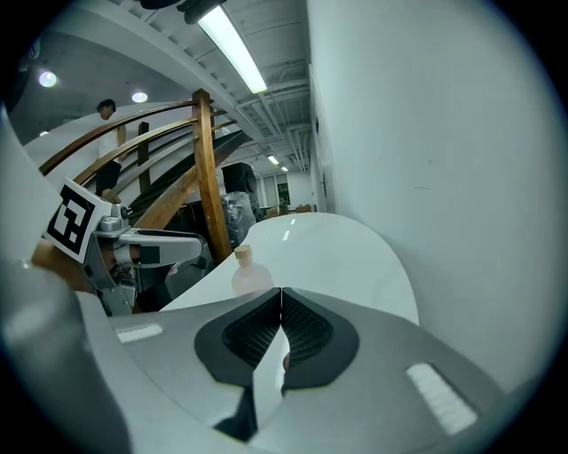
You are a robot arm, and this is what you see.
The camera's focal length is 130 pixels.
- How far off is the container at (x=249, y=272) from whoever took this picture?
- 0.215 m
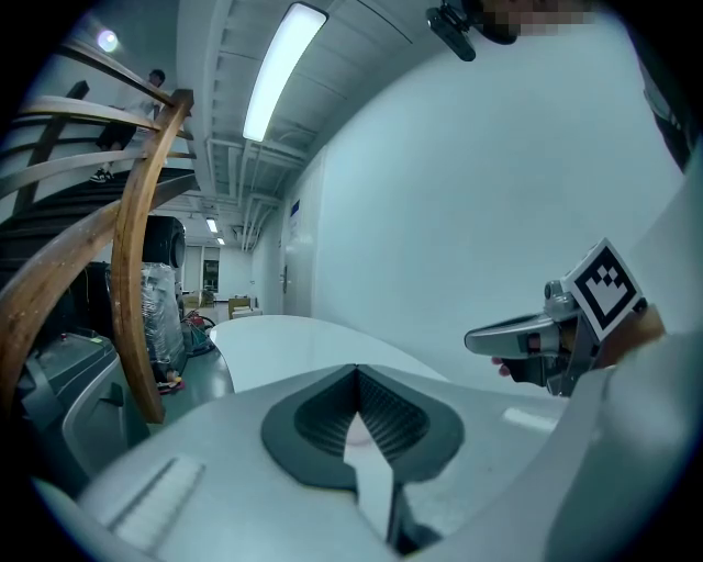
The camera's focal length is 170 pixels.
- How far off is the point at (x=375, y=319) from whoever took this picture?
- 0.686 m
